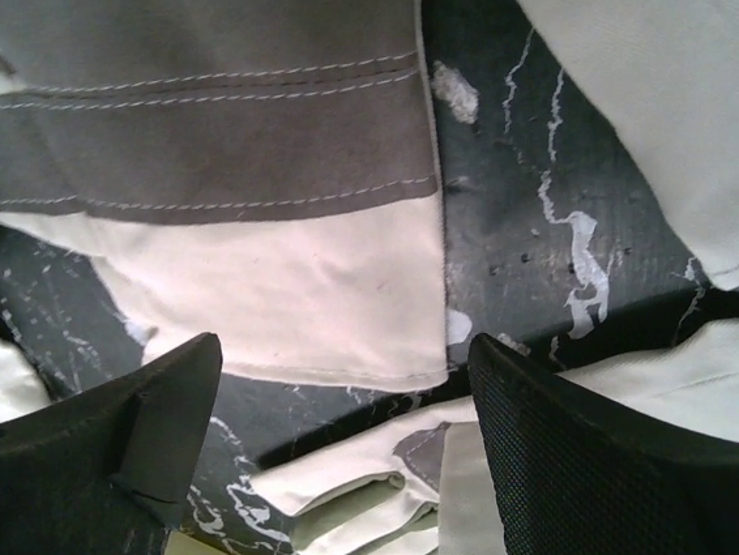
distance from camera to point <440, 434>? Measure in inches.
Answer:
8.5
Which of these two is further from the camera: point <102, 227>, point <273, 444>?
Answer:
point <273, 444>
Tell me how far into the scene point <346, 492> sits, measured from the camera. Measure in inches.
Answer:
10.1
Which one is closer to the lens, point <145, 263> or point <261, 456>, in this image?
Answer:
point <145, 263>
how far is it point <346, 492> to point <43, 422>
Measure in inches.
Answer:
7.9
